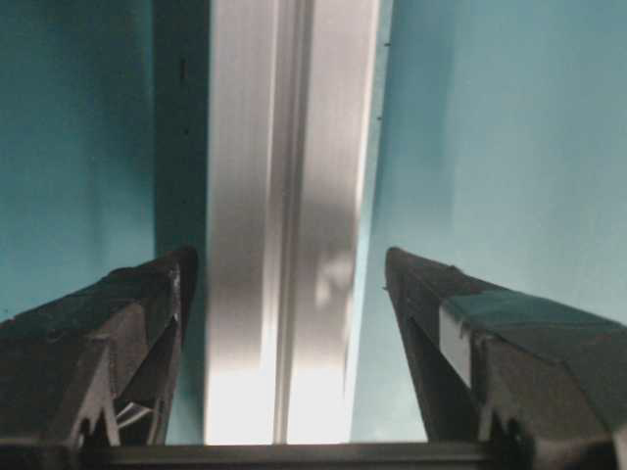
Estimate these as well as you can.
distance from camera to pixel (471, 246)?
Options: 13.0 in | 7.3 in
7.3 in
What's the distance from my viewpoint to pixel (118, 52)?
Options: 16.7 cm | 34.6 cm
16.7 cm
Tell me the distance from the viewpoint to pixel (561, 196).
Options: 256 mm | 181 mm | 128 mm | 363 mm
181 mm
